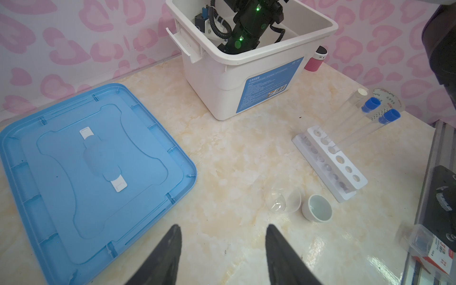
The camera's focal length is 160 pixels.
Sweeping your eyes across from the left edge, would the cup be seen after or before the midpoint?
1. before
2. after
2
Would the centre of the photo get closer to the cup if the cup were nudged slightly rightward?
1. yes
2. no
2
